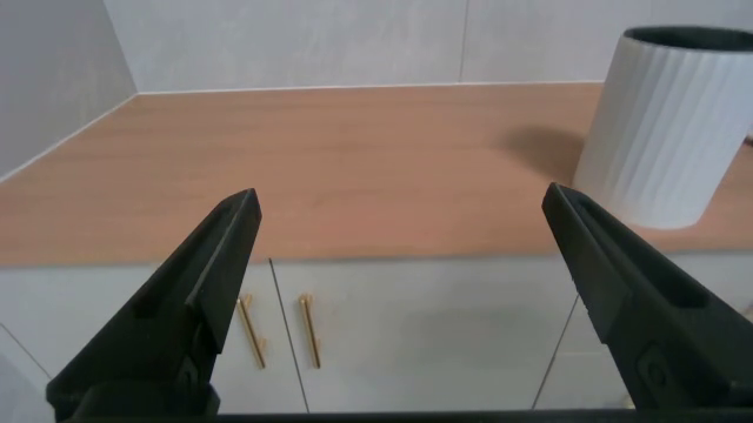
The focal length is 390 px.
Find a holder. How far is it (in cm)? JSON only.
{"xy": [671, 123], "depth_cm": 38.4}
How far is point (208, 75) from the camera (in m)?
0.911
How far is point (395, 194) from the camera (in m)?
0.521
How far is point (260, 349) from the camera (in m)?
0.555
